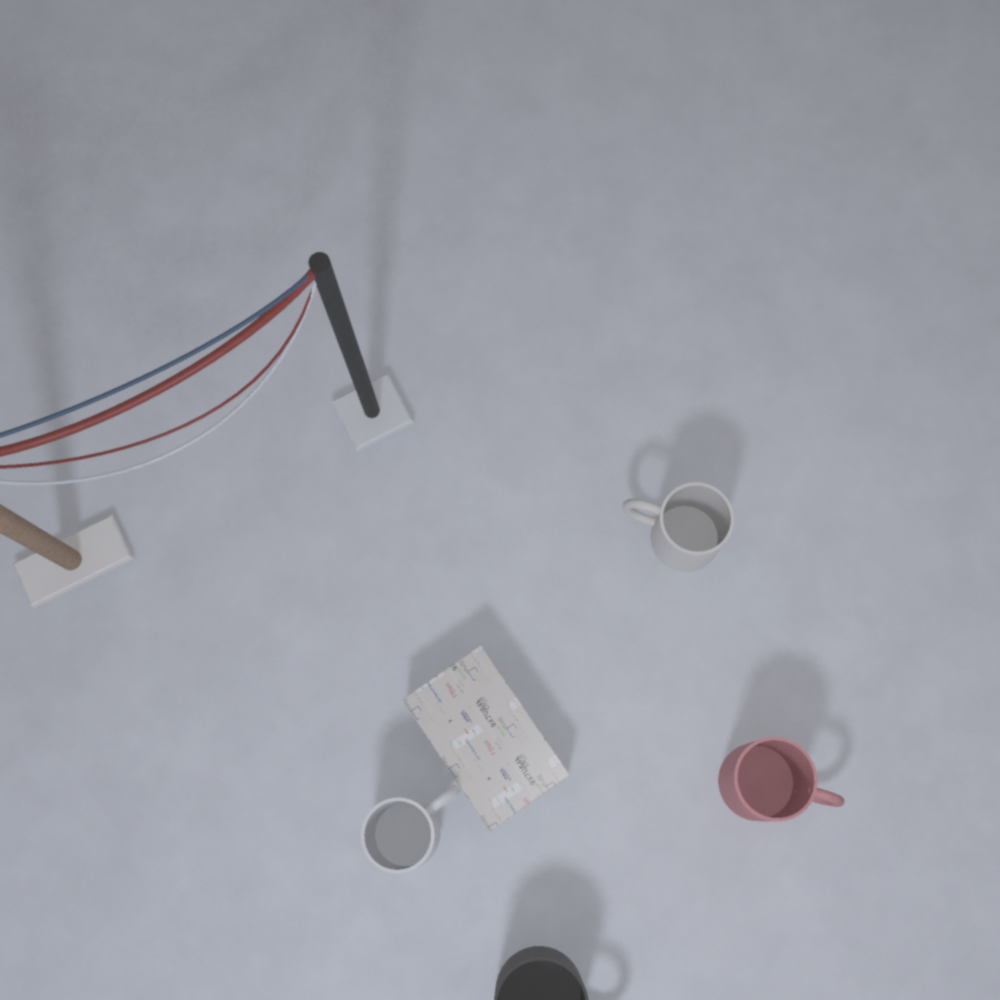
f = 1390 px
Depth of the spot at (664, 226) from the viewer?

about 1.53 m

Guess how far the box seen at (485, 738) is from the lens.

about 1.35 m

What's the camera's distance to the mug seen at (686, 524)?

about 1.45 m

